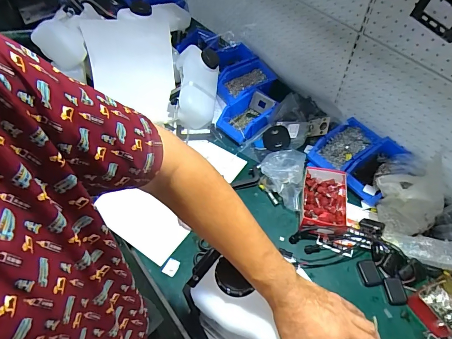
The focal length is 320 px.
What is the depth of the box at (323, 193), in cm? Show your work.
Edges: (323, 168), (323, 226)
Actual span ≈ 15.6 cm
Apparent span = 226 − 168 = 58 px
Depth = focal length × actual span / apparent span = 320 × 15.6 / 58 = 86.1 cm
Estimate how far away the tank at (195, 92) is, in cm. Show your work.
Edges: (194, 45), (194, 129)
Actual span ≈ 26.9 cm
Apparent span = 129 − 45 = 84 px
Depth = focal length × actual span / apparent span = 320 × 26.9 / 84 = 102.5 cm
